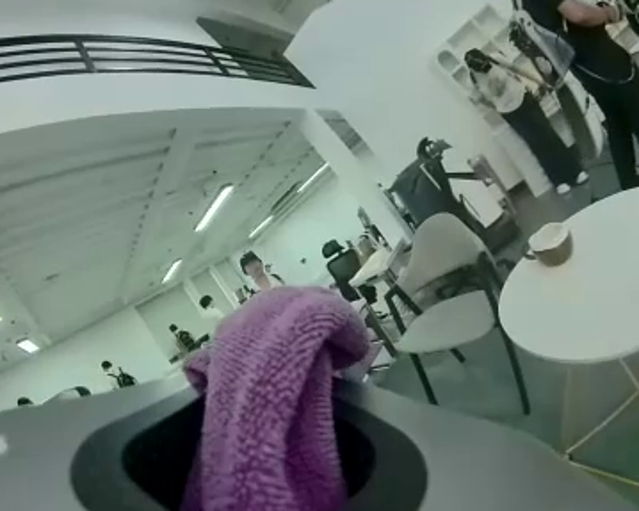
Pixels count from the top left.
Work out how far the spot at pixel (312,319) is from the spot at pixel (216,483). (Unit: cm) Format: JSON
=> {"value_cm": 5.7}
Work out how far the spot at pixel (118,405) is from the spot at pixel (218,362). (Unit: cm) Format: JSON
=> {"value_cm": 3.3}
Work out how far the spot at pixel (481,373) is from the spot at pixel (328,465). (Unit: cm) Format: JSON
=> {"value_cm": 159.7}
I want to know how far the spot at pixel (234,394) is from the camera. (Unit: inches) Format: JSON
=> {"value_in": 2.7}
